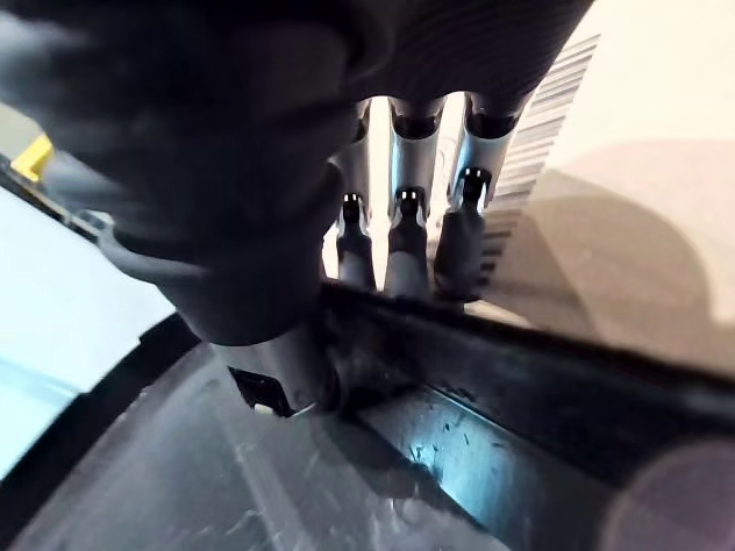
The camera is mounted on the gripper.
| nearer of pixel (x=325, y=349) and pixel (x=476, y=61) | pixel (x=476, y=61) |
| nearer of pixel (x=675, y=510) and pixel (x=720, y=249) | pixel (x=675, y=510) |
| nearer of pixel (x=202, y=287) and pixel (x=618, y=331) | pixel (x=202, y=287) |
| pixel (x=476, y=61) → pixel (x=618, y=331) length (m) | 0.069 |
| pixel (x=248, y=298) depth estimate (m) | 0.070 |
| d(pixel (x=675, y=510), pixel (x=720, y=249)) (m) | 0.060 |
